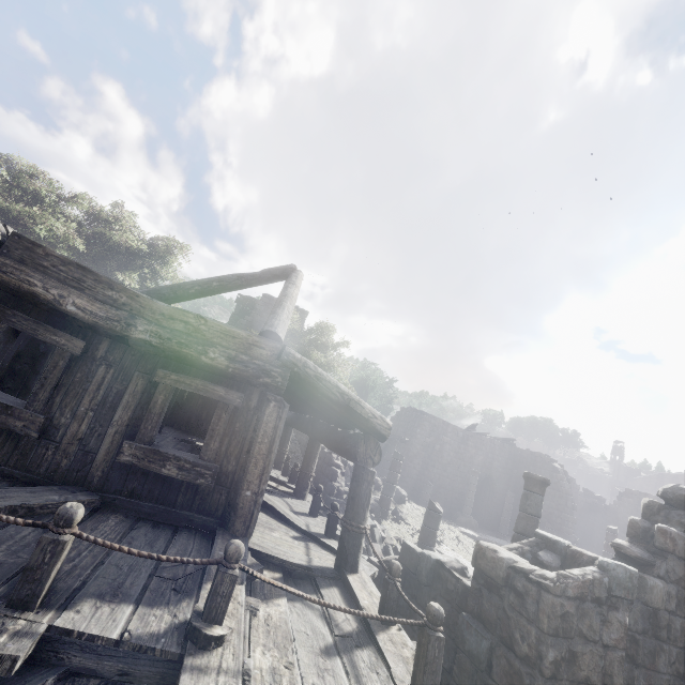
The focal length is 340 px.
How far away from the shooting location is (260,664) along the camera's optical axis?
328 cm

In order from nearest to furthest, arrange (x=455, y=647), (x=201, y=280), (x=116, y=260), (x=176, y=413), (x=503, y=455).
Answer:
(x=455, y=647) → (x=201, y=280) → (x=176, y=413) → (x=116, y=260) → (x=503, y=455)

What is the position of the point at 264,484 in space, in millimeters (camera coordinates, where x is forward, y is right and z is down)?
(5438, -1232, 2251)

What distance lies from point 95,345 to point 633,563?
9333mm

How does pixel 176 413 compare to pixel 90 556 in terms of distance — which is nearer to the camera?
pixel 90 556

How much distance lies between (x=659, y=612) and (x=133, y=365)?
8.88 meters

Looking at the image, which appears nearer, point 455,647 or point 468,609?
point 468,609

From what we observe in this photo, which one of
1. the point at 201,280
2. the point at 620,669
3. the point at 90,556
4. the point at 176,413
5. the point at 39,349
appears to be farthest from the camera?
the point at 176,413

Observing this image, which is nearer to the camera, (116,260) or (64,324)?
(64,324)

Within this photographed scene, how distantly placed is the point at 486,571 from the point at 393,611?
1.61 meters

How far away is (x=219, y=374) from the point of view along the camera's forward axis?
5.54 metres

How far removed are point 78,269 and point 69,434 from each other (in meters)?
2.45

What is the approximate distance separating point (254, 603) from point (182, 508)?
180 centimetres

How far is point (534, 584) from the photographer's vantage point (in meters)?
4.48

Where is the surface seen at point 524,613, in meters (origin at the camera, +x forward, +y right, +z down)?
(4.45, 2.37, 3.52)

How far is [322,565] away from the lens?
5723 mm

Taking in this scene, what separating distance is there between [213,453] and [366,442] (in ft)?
8.66

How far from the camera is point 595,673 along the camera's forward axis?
4.24 m

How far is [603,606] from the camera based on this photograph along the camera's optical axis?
14.6ft

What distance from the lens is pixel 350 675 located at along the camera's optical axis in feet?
11.4

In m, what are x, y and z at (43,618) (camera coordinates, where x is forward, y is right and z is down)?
(2.67, -2.34, 2.15)

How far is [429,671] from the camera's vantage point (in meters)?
3.45

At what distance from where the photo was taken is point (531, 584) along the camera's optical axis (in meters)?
4.52
